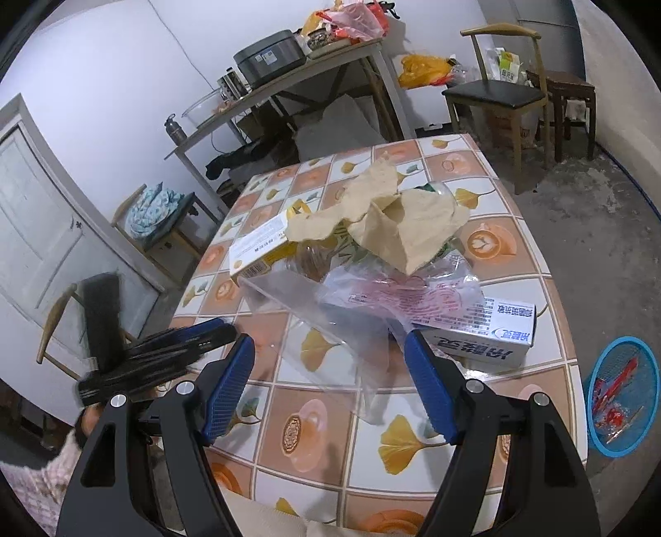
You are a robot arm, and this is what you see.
Input: What's the straight distance from point (189,352) over to the long bench at (289,79)?
Output: roughly 978 mm
Input: Can you tell me whether the flask at (172,128) or the long bench at (289,79) is closer to the camera?
Output: It's the long bench.
Input: Let me know the depth of point (172,111).
Output: Roughly 1508 mm from the viewpoint.
Input: Roughly how far is point (308,453) from the flask at (172,128) in the actual scene?
Output: My estimate is 1495 mm.
Input: Tell me the distance between point (445,127) and point (172,111).
Output: Looks like 2126 mm.
Input: Where along the depth axis is point (189,352), counting from the camera?
Output: Estimated at 186 mm.
